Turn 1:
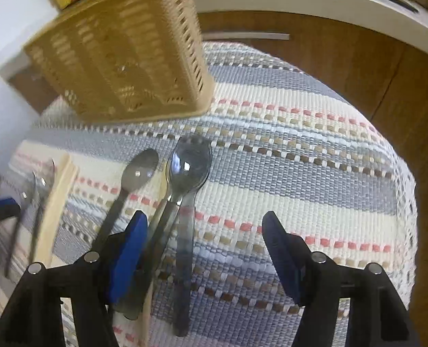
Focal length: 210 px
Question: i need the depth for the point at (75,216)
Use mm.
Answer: about 187 mm

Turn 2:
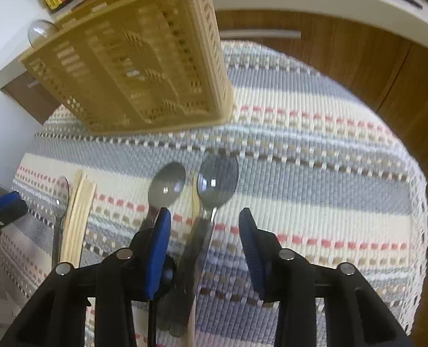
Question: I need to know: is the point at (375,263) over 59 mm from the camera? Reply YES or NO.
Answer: YES

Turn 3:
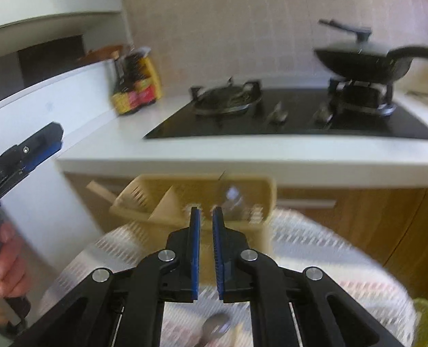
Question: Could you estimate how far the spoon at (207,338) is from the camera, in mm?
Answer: about 207 mm

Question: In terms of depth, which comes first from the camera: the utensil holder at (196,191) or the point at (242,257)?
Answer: the point at (242,257)

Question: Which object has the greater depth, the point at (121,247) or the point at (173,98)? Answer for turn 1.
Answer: the point at (173,98)

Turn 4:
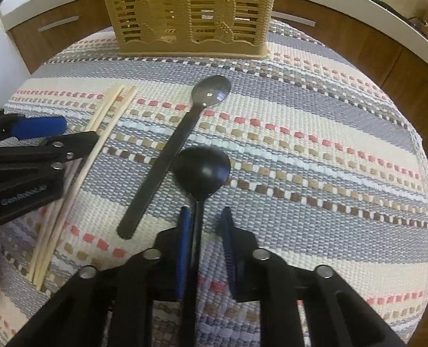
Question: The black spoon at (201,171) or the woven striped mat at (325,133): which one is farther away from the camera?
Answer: the woven striped mat

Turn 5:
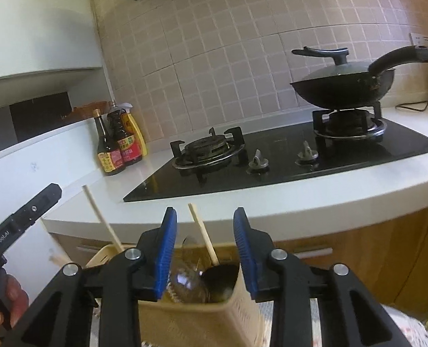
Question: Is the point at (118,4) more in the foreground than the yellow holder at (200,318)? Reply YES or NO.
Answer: NO

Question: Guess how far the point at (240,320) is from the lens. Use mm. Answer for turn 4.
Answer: about 103 mm

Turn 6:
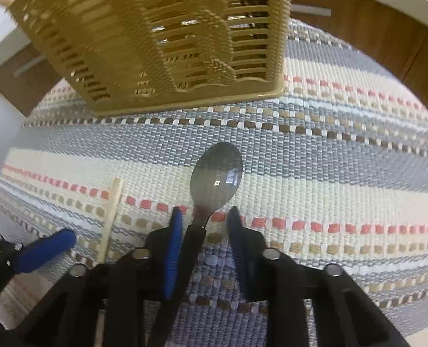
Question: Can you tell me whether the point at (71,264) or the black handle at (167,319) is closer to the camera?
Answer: the black handle at (167,319)

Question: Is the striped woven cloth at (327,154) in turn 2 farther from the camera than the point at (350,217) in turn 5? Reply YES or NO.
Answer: NO

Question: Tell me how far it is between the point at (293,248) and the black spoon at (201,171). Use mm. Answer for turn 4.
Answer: about 78 mm

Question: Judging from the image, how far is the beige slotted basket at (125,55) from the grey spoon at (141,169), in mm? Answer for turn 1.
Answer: about 108 mm

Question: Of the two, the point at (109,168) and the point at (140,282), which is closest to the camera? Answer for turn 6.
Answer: the point at (140,282)

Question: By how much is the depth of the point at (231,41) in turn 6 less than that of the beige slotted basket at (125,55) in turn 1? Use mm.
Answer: 34 mm

